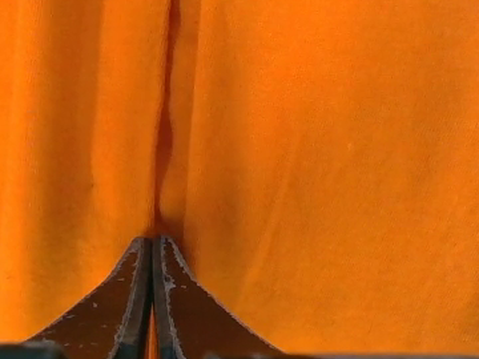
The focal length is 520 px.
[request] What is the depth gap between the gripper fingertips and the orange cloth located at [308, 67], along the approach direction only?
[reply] Still 0.02 metres.
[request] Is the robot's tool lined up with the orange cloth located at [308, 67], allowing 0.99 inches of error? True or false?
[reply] false
